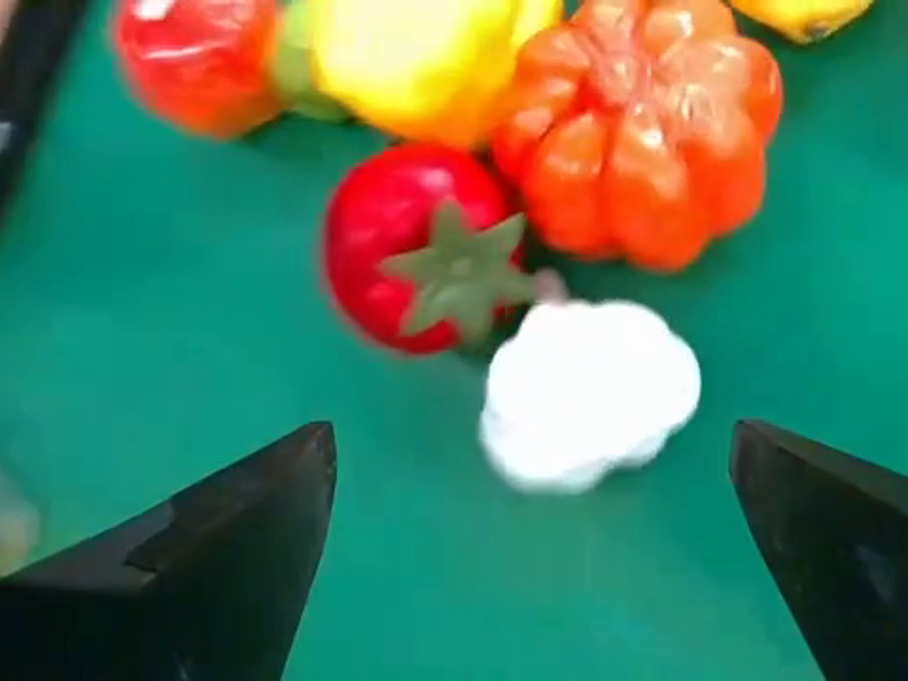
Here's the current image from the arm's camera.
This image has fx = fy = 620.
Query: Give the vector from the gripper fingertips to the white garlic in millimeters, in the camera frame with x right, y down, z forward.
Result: 18, -5, 58
